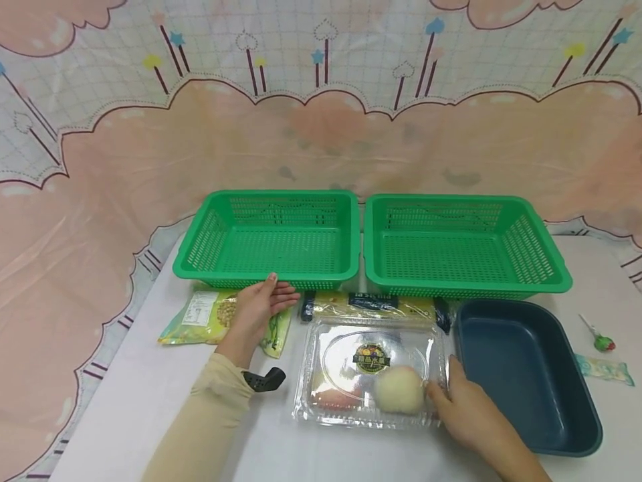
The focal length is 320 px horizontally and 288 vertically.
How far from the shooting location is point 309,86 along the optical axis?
1.701 ft

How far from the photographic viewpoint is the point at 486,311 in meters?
0.579

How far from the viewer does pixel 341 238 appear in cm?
74.3

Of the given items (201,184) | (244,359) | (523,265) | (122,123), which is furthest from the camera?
(201,184)

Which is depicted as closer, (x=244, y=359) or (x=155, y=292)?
(x=244, y=359)

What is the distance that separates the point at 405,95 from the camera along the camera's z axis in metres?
0.517

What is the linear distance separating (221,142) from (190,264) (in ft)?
0.882

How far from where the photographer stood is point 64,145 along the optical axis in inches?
19.39

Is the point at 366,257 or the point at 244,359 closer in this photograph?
the point at 244,359

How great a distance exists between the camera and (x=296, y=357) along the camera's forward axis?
1.866 ft

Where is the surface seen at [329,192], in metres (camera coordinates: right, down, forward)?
(0.019, -0.121, 0.730)

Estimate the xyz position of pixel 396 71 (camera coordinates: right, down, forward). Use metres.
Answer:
(0.114, -0.283, 0.481)

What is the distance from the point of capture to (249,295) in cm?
54.5

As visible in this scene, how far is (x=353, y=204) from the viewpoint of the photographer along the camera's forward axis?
69.6 cm

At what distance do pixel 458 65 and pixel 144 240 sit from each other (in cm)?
68.4

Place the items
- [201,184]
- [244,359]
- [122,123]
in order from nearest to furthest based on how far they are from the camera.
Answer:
[244,359] < [122,123] < [201,184]

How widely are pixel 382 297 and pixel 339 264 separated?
0.437 feet

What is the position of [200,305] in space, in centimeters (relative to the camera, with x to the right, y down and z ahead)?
(-23.0, 13.6, 61.8)

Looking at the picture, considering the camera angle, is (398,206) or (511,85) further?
(398,206)

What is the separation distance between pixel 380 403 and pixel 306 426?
0.410 feet

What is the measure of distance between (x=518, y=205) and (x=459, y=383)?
0.448 metres

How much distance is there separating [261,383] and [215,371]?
70 mm

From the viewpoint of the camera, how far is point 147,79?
0.490m
